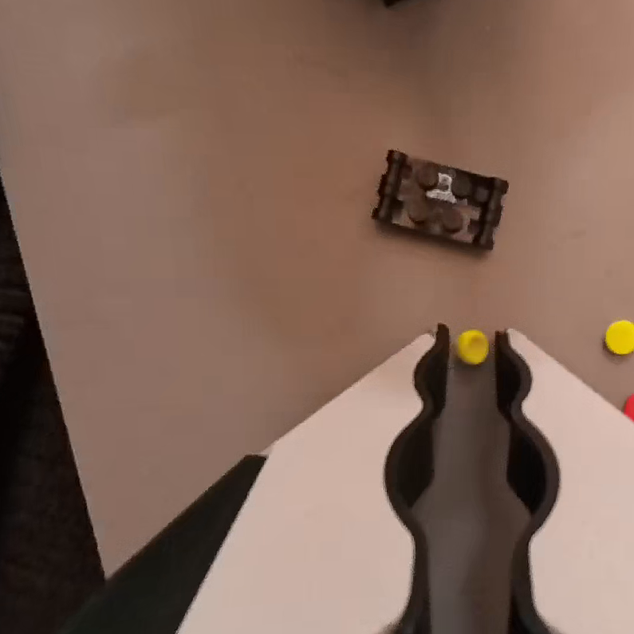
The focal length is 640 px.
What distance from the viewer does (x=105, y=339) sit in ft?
0.567

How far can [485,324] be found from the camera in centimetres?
15.2

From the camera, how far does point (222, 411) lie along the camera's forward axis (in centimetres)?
16.5

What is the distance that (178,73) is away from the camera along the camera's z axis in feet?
0.571

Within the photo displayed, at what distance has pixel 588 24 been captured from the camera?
152mm

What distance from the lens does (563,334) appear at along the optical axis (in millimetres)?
147

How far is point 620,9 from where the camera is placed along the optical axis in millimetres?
151
